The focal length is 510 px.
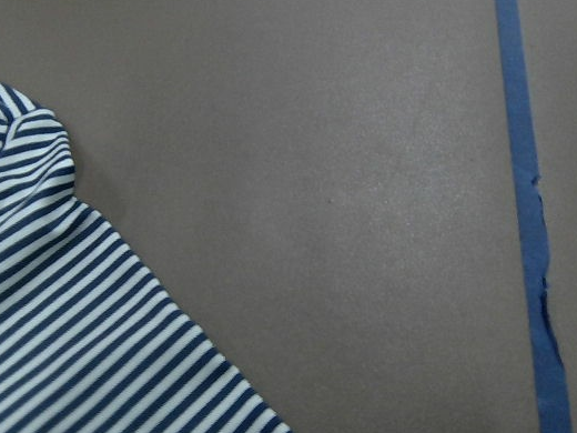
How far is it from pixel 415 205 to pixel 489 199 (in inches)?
1.13

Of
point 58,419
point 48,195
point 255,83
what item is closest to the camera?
point 58,419

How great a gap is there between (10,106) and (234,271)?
0.399ft

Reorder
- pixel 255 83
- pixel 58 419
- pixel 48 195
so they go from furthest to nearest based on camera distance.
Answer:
pixel 255 83 > pixel 48 195 > pixel 58 419

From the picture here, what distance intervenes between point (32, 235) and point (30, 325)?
3.2 centimetres

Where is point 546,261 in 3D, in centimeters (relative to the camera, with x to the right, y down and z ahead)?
(9.3, 1.6, 18.9)

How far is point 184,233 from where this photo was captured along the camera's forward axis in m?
0.197

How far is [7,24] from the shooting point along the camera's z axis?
24.4 centimetres

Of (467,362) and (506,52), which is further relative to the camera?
(506,52)

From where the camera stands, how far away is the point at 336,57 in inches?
9.05

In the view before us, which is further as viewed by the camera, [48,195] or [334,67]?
[334,67]

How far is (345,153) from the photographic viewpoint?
21.0 cm

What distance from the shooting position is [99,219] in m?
0.198

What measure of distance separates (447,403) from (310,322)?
0.169 ft

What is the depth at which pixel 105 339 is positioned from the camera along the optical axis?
0.179 meters

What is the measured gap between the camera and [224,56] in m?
0.232

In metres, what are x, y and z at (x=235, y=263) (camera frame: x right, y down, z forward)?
(-0.020, 0.018, 0.192)

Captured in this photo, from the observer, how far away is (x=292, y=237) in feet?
0.641

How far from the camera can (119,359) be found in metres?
0.176

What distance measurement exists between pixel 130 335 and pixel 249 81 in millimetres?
118

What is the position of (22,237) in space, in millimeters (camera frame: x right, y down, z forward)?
(-97, 7, 184)
